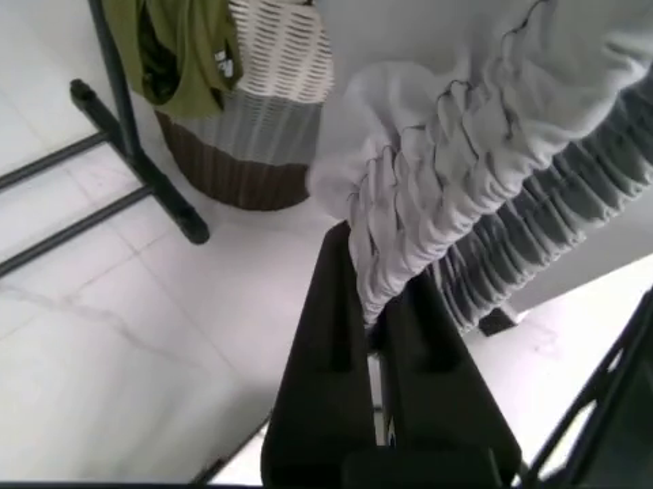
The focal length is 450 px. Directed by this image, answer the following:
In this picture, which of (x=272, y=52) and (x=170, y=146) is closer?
(x=272, y=52)

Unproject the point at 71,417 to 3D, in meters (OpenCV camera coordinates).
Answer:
(-0.378, 0.258, 0.644)

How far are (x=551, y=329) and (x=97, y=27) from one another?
0.942 m

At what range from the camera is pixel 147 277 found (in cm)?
75.8

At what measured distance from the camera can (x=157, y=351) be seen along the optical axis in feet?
2.344

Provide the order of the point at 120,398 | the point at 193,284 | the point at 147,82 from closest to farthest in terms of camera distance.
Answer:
the point at 147,82, the point at 120,398, the point at 193,284

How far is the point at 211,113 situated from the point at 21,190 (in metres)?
0.468

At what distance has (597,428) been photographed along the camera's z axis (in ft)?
0.983

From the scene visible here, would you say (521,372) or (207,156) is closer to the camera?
(207,156)

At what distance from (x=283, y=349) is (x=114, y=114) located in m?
0.570

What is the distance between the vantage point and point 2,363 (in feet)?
2.129

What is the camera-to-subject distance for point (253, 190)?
2.574 ft

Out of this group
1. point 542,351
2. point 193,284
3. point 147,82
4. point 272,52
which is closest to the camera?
point 147,82

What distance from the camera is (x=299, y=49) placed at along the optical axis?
0.504 meters

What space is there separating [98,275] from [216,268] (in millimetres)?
196

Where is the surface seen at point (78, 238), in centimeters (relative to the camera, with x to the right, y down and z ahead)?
(-42.7, -1.0, 75.1)

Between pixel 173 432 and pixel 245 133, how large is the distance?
18.43 inches

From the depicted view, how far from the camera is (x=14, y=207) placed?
746 mm

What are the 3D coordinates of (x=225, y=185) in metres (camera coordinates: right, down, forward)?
(-0.180, -0.105, 0.785)

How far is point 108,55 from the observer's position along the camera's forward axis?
0.598 metres

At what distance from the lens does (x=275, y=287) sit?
2.667 ft

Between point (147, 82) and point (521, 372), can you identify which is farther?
point (521, 372)

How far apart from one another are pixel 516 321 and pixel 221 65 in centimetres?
65.4
